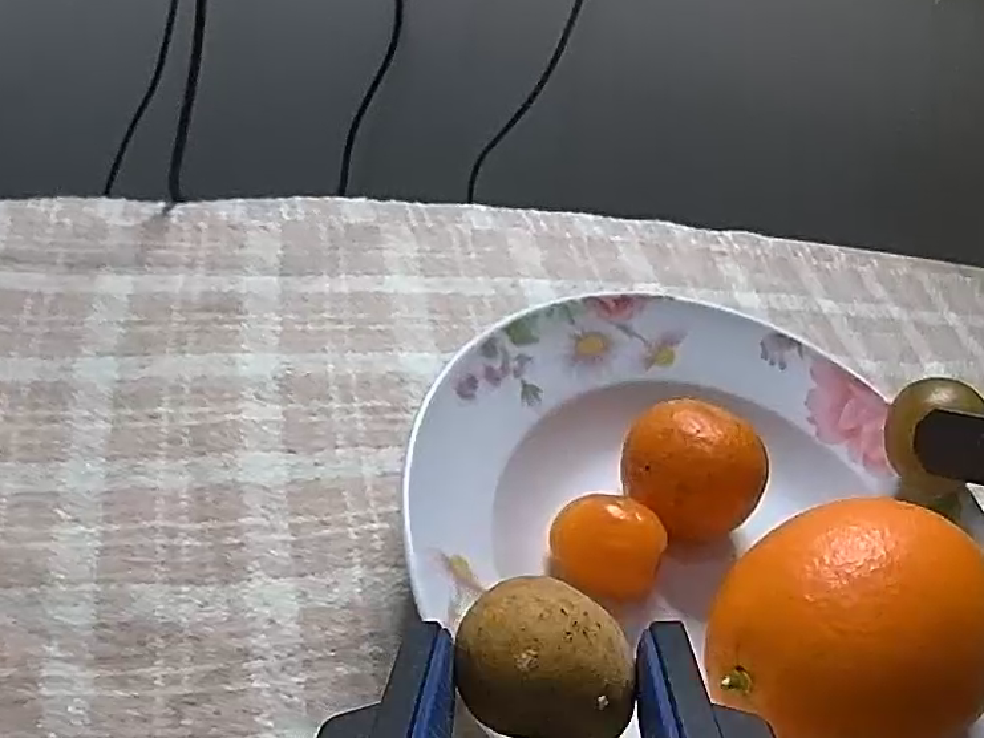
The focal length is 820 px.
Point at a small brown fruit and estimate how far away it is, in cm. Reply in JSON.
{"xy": [543, 659], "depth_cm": 11.0}
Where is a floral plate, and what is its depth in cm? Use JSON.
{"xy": [521, 432], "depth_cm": 21.6}
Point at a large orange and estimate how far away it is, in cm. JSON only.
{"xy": [861, 623], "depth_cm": 15.0}
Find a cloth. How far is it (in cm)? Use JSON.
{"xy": [33, 491], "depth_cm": 17.9}
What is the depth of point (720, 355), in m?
0.255
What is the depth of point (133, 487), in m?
0.190
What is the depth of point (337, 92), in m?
0.399
